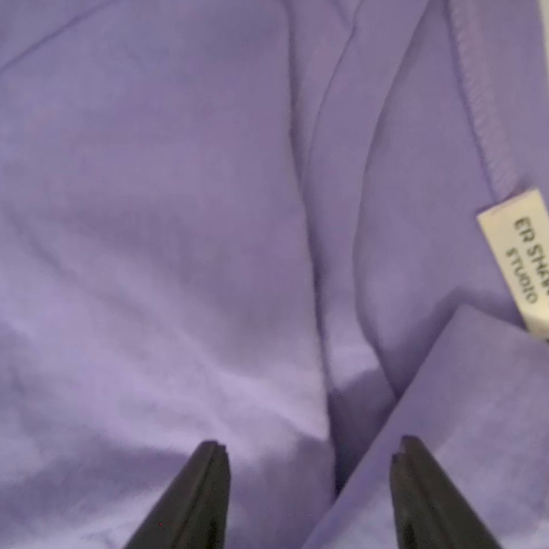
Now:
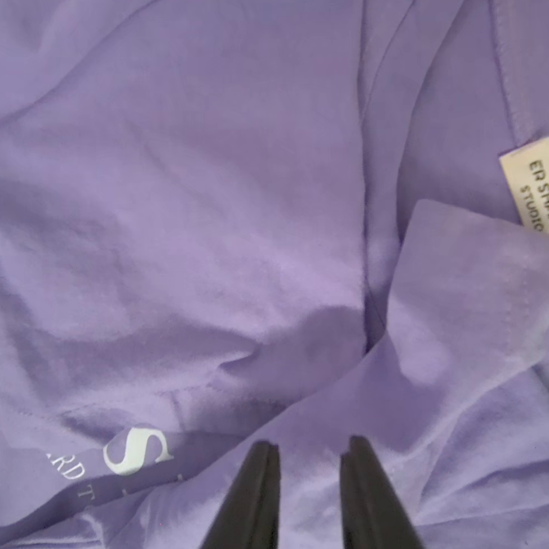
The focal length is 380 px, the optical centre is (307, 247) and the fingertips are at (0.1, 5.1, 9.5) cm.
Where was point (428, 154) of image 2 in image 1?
[389, 218]
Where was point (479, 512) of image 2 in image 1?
out of view
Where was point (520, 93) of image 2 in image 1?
[496, 136]
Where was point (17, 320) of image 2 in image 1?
out of view
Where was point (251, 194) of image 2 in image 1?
[174, 288]
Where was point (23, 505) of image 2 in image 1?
out of view
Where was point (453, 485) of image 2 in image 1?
out of view
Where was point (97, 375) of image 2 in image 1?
out of view
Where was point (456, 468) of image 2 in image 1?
out of view
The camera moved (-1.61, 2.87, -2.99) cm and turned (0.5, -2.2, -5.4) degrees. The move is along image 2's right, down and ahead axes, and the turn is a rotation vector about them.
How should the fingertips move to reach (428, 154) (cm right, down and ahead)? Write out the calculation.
In image 1: (389, 218)
Lens distortion: small
Without the rotation = (389, 218) rotated by (-0.5, 2.2, 5.4) degrees = (407, 230)
Shift in y = 230 - 154 = 76 px
Pixels from centre = 230 - 247 = -17 px
Depth = (focal length * move down - pixels from centre * move ahead) / shift = (380 * 2.87 - (-17) * (-2.99)) / 76 = (1090.6 - 50.83) / 76 = 1039.77 / 76 = 13.7 cm
Right of the camera: about 4.4 cm
Down from the camera: about -3.1 cm
Offset = (right, down, depth) - fingertips = (4.4, -3.1, 13.7) - (0.1, 5.1, 9.5) = (4.3, -8.2, 4.2) cm
Would closing now pinch that exact spot? no
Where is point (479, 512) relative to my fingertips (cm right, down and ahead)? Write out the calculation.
In image 1: out of view, so can't triangulate
Estimated depth: about 15.6 cm
Right of the camera: about 7.1 cm
Down from the camera: about 10.2 cm
Offset = (right, down, depth) - fingertips = (7.1, 10.2, 15.6) - (0.1, 5.1, 9.5) = (7.0, 5.1, 6.1) cm
Would closing now pinch that exact spot? no
